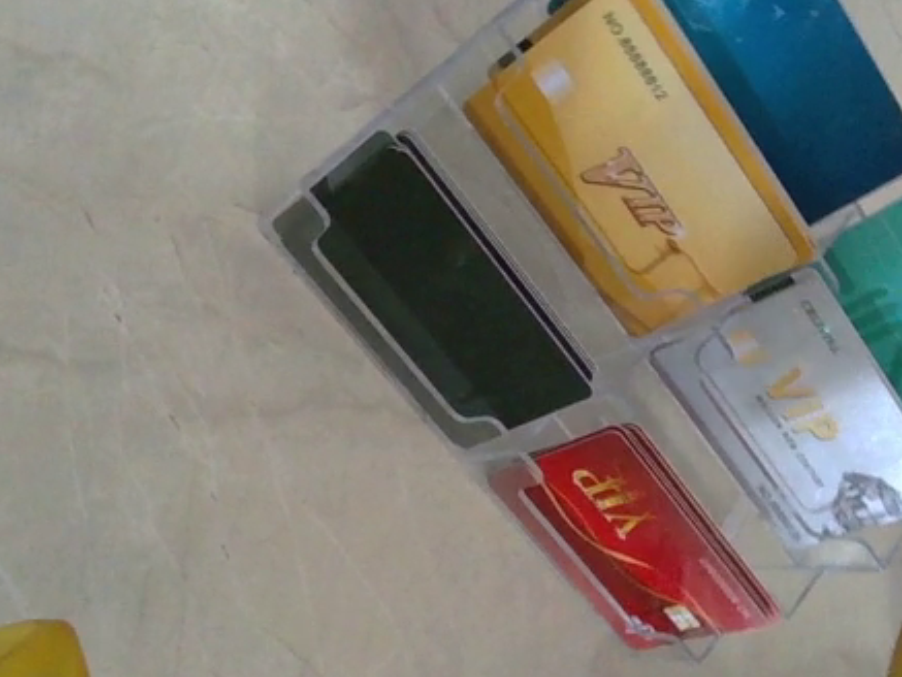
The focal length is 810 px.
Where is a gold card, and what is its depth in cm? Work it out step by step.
Location: (607, 122)
Edge pixels: (543, 29), (738, 292)
Size in the image = sqrt((738 - 543)**2 + (292 - 29)**2) = 327 px
Actual size ~ 8.7 cm
Distance from the camera = focal length * actual size / size in the image = 810 * 8.7 / 327 = 21.6 cm
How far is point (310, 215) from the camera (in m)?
0.227
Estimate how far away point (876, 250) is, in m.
0.222
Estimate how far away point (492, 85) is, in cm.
21.7
